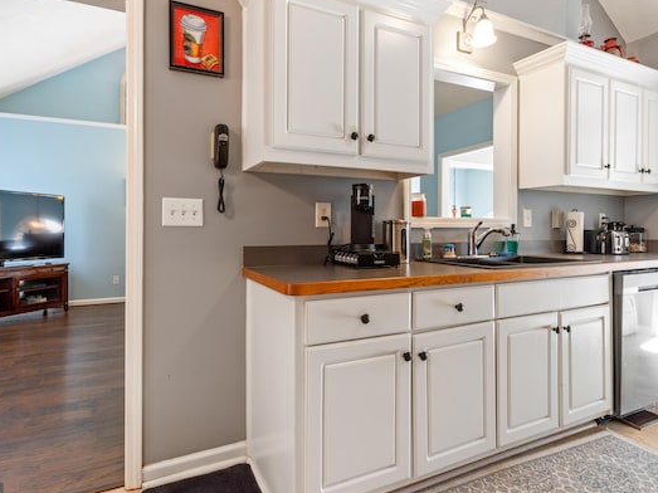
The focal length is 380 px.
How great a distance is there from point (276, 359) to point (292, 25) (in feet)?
4.28

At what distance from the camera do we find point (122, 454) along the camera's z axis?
6.07 feet

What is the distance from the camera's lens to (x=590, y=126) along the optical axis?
246 cm

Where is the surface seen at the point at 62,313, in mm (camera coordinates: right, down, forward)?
(-3490, 877, 4984)

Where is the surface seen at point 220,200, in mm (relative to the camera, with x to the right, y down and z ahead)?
(-491, -209, 1724)

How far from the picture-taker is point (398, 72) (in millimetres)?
1727

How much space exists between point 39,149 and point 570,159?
6.28 m

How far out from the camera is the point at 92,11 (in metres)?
4.22

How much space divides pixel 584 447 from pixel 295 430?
5.06 feet

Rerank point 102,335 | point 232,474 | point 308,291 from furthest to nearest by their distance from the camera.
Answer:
point 102,335 → point 232,474 → point 308,291

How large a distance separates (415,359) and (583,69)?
2.23 metres

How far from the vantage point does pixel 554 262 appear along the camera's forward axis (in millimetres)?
2259

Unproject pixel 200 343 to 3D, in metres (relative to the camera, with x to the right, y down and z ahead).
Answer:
(-0.58, 0.44, 1.71)

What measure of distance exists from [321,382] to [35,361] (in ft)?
10.0

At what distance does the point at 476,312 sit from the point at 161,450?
4.80ft

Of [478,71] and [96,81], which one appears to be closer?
[478,71]

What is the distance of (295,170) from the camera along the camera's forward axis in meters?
1.82

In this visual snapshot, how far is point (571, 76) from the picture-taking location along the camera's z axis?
2376mm

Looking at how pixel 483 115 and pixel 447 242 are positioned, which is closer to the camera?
pixel 447 242

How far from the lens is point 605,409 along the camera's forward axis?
204 cm

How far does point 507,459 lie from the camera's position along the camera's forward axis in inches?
70.9

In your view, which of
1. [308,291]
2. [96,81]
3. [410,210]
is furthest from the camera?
[96,81]

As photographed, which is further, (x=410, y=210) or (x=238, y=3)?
(x=410, y=210)
